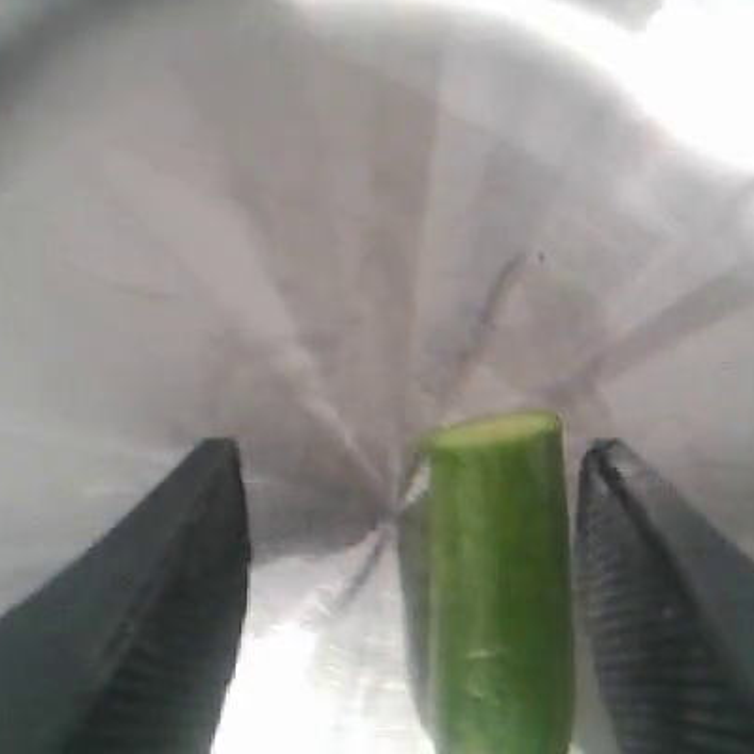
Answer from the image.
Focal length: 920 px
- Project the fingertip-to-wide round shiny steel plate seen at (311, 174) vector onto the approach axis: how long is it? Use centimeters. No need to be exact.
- Around 10 centimeters to go.
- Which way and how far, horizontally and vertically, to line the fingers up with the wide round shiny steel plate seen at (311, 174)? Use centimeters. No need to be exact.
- Just 2 centimeters to the left and 2 centimeters up.
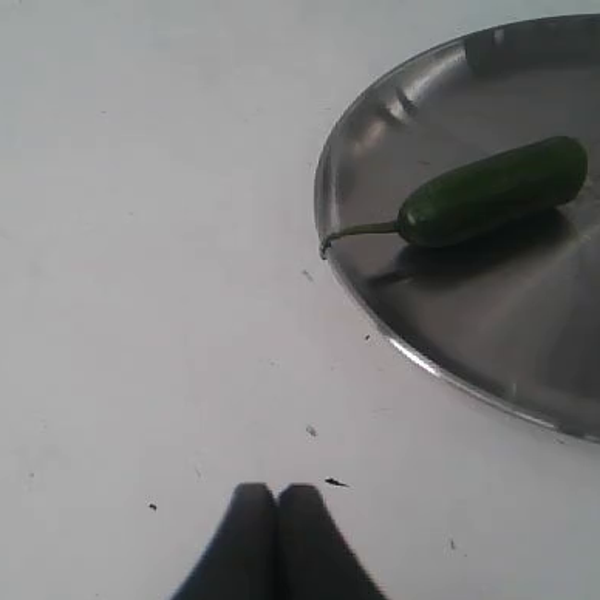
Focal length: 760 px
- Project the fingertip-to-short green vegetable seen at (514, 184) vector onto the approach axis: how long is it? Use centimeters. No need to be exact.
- Around 20 centimeters to go.
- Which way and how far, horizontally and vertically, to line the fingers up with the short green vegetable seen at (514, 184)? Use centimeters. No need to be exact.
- Just 9 centimeters to the right and 2 centimeters up.
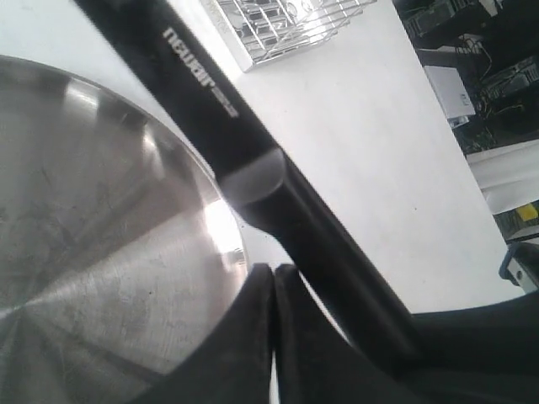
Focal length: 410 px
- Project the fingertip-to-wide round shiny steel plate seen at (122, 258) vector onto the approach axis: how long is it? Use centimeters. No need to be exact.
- Around 11 centimeters to go.
